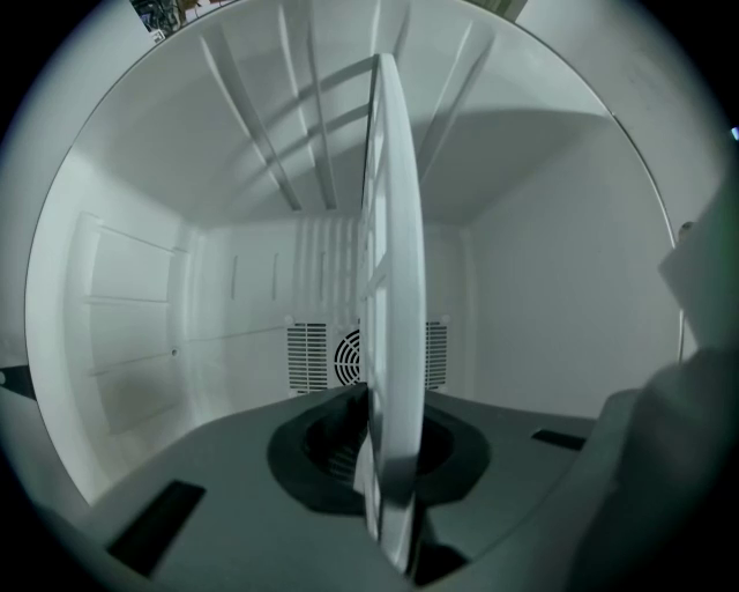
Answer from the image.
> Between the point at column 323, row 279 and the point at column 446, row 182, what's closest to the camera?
the point at column 446, row 182
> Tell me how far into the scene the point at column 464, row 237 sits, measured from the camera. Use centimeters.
roughly 21 cm
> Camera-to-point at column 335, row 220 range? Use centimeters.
roughly 20 cm
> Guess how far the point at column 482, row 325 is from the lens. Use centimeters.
roughly 19 cm
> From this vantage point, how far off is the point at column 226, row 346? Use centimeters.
roughly 19 cm
